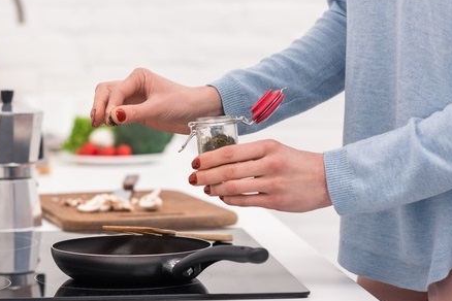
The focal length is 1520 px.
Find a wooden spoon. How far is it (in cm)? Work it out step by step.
Location: (165, 232)
Opposite edges: (102, 227), (232, 238)
Apparent size = √((232 - 102)² + (238 - 227)²) = 130 px
True size ≈ 16.7 cm
Depth = focal length · true size / apparent size = 1520 · 16.7 / 130 = 195.3 cm
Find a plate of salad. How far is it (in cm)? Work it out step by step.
Location: (114, 143)
Opposite edges: (63, 143), (168, 142)
Apparent size = √((168 - 63)² + (143 - 142)²) = 105 px
True size ≈ 22.9 cm
Depth = focal length · true size / apparent size = 1520 · 22.9 / 105 = 331.5 cm
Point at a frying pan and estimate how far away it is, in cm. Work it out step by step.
Location: (146, 258)
Opposite edges: (53, 258), (267, 256)
Apparent size = √((267 - 53)² + (258 - 256)²) = 214 px
True size ≈ 25.9 cm
Depth = focal length · true size / apparent size = 1520 · 25.9 / 214 = 184.0 cm
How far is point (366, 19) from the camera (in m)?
2.049
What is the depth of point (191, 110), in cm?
211.6
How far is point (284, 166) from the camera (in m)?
1.838
